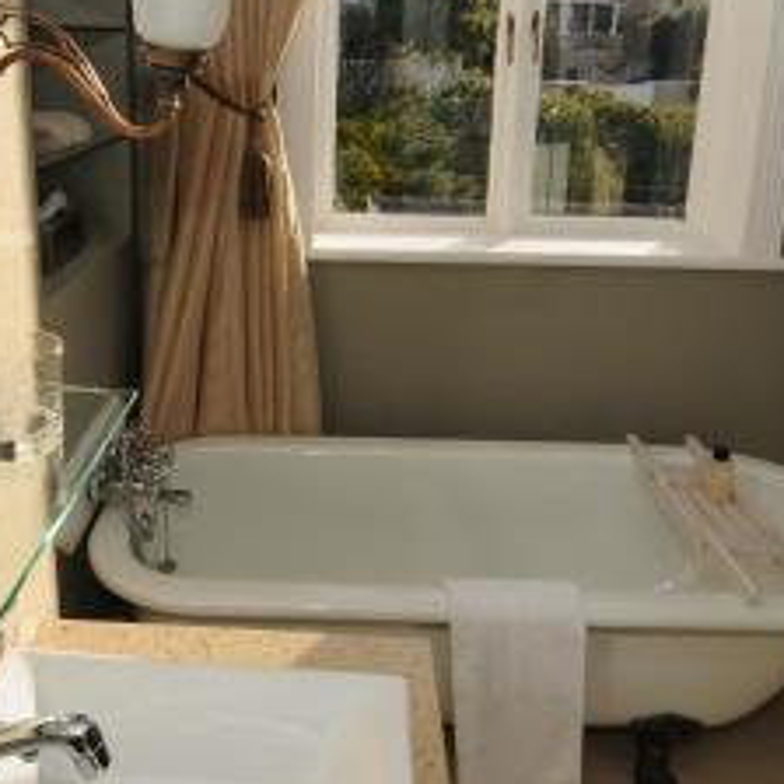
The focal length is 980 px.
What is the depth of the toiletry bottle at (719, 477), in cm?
226.6
